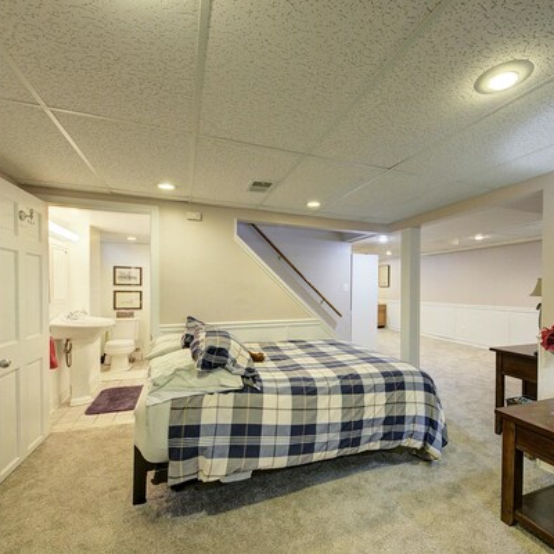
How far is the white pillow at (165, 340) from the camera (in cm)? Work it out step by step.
Endpoints: (154, 338), (181, 339)
Actual size ≈ 25.7 cm
Apparent size = √((181 - 154)² + (339 - 338)²) = 27 px
Focal length ≈ 330 px
Depth = focal length × actual size / apparent size = 330 × 25.7 / 27 = 314.1 cm
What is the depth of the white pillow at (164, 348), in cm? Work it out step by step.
Endpoints: (146, 357), (181, 344)
Actual size ≈ 31.5 cm
Apparent size = √((181 - 146)² + (357 - 344)²) = 37 px
Depth = focal length × actual size / apparent size = 330 × 31.5 / 37 = 280.9 cm
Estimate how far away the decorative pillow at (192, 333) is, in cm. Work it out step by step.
Endpoints: (201, 320), (182, 346)
Actual size ≈ 29.7 cm
Apparent size = √((201 - 182)² + (346 - 320)²) = 32 px
Depth = focal length × actual size / apparent size = 330 × 29.7 / 32 = 306.3 cm
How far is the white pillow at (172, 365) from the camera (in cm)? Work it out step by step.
Endpoints: (148, 370), (191, 356)
Actual size ≈ 30.6 cm
Apparent size = √((191 - 148)² + (370 - 356)²) = 45 px
Depth = focal length × actual size / apparent size = 330 × 30.6 / 45 = 224.4 cm
